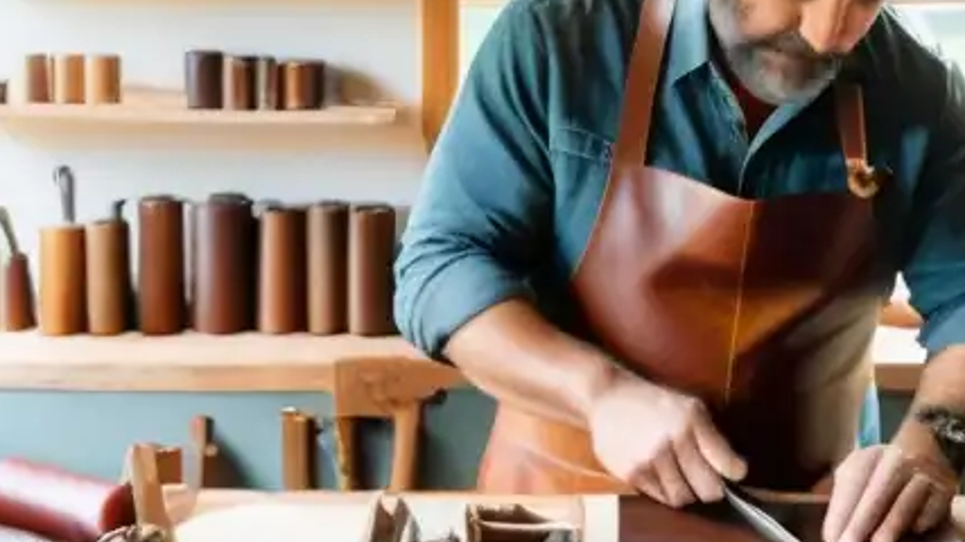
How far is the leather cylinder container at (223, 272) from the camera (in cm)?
452.0
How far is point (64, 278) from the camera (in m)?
4.500
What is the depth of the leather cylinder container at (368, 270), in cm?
449.2
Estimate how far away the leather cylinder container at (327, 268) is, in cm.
451.2
